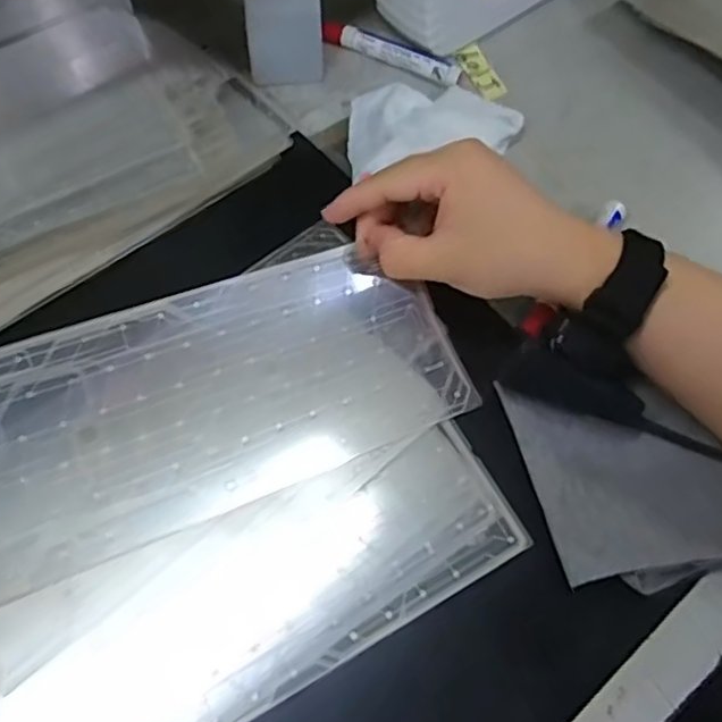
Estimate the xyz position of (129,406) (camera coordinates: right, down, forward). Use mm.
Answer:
(-116, 22, 347)

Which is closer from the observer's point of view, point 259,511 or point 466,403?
point 259,511

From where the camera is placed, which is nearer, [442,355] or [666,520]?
[666,520]

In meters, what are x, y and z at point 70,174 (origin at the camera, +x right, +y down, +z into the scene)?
(-0.165, -0.107, 0.379)

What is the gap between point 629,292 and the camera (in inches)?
13.12

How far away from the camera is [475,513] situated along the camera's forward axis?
0.358 meters

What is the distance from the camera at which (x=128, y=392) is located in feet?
1.136

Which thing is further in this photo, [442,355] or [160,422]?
[442,355]

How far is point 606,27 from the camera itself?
1.739 ft

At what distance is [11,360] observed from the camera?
32.4 cm

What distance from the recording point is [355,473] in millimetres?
355

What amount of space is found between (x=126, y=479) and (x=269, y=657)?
4.22 inches

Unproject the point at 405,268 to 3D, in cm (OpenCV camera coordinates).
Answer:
(2.4, -5.0, 36.1)

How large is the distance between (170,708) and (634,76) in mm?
519

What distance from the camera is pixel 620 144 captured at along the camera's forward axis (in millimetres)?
497

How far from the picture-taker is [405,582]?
342 mm

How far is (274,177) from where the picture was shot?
1.529 feet

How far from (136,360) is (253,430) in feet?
0.228

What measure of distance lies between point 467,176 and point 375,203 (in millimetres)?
52

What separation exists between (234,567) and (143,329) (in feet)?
0.405

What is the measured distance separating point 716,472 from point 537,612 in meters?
0.123
